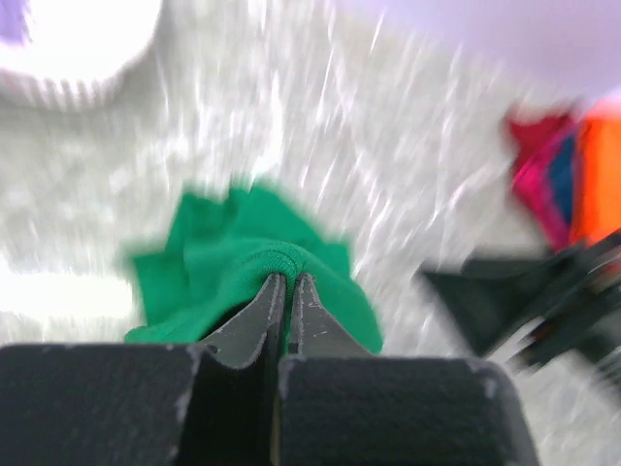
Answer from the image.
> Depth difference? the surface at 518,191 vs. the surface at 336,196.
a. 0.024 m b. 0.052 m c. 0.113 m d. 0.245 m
c
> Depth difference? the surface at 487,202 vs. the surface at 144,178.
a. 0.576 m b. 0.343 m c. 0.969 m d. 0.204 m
d
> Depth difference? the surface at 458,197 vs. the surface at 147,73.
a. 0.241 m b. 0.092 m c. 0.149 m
c
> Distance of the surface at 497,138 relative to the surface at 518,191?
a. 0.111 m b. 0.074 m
a
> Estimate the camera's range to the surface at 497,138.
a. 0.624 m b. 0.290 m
a
